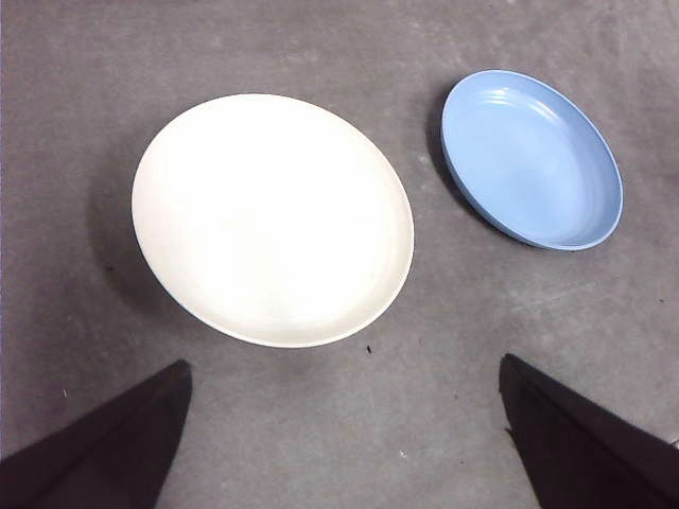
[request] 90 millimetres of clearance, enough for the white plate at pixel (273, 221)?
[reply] No.
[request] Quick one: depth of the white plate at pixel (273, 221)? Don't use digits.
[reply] Three hundred sixty-six millimetres.
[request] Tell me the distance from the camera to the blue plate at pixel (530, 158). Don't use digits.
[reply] Four hundred eighty-nine millimetres.
